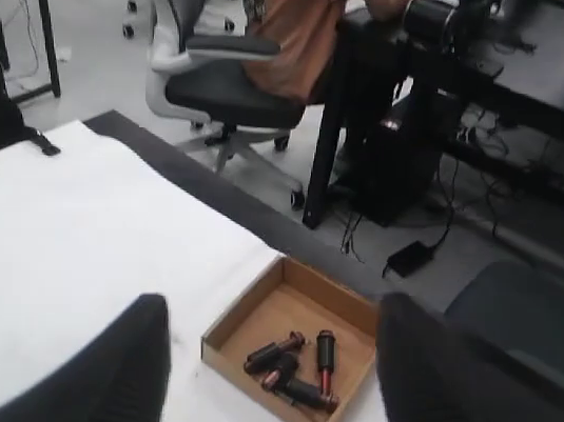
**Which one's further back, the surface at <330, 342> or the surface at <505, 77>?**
The surface at <505, 77>, by depth.

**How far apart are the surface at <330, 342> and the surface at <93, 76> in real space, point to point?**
My estimate is 2.16 m.

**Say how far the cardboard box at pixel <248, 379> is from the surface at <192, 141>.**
Just about 1.50 m.

